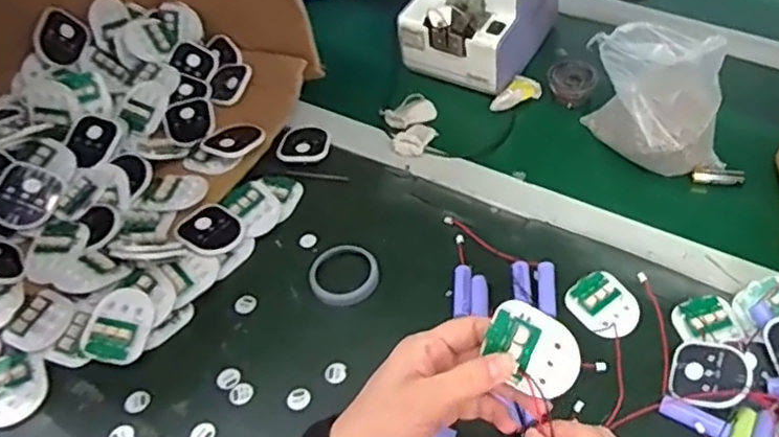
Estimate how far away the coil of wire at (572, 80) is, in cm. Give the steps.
Opposite edges: (546, 78), (599, 78)
Real span: about 5.8 cm
Apparent span = 599 - 546 = 53 px
Focal length: about 650 px
Depth = focal length * real span / apparent span = 650 * 5.8 / 53 = 71.1 cm
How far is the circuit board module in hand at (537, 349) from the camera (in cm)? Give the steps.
Opposite edges: (488, 326), (577, 377)
Real span: about 6.1 cm
Apparent span = sqrt((577 - 488)^2 + (377 - 326)^2) = 103 px
Depth = focal length * real span / apparent span = 650 * 6.1 / 103 = 38.5 cm
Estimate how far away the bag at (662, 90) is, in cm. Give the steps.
Opposite edges: (653, 23), (653, 172)
Real span: about 13.9 cm
Apparent span = 172 - 23 = 149 px
Depth = focal length * real span / apparent span = 650 * 13.9 / 149 = 60.6 cm
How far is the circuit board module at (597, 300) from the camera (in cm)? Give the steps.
Opposite edges: (578, 279), (631, 332)
Real span: about 6.3 cm
Apparent span = sqrt((631 - 578)^2 + (332 - 279)^2) = 75 px
Depth = focal length * real span / apparent span = 650 * 6.3 / 75 = 54.6 cm
